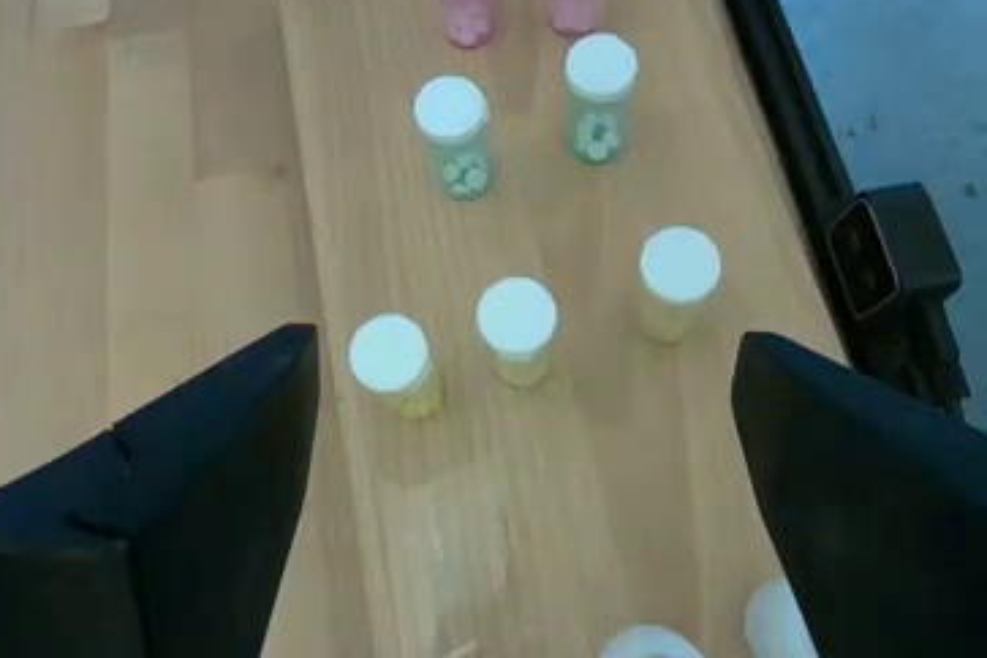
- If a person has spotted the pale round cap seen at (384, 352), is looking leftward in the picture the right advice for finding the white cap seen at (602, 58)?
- no
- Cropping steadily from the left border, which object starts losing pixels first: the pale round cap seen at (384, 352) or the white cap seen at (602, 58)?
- the pale round cap
